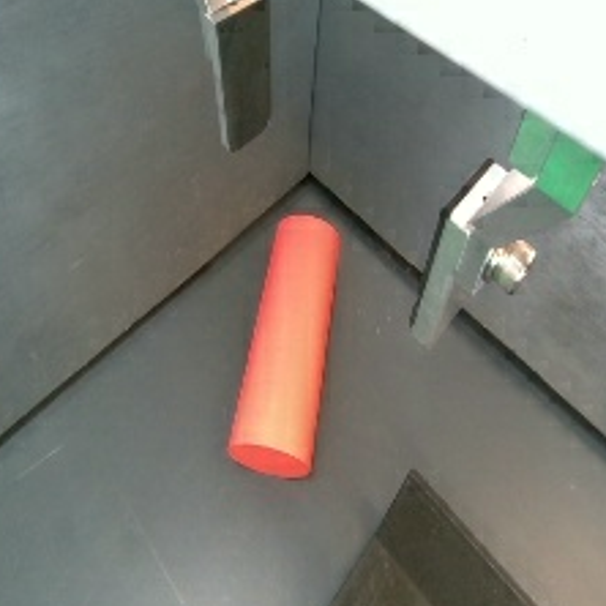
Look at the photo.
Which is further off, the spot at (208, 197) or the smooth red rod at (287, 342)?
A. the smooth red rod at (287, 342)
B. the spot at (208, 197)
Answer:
B
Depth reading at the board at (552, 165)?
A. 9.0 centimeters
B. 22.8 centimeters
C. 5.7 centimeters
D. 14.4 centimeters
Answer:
A
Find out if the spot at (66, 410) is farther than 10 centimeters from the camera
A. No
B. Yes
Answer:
B
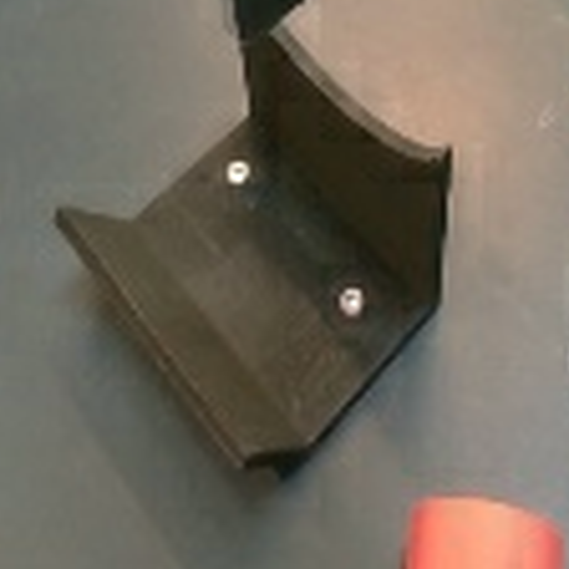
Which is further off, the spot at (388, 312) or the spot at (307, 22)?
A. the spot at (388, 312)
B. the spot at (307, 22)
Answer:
B
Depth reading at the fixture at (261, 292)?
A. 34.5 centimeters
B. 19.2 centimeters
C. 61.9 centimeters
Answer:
A
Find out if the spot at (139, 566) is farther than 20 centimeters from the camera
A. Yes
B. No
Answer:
A
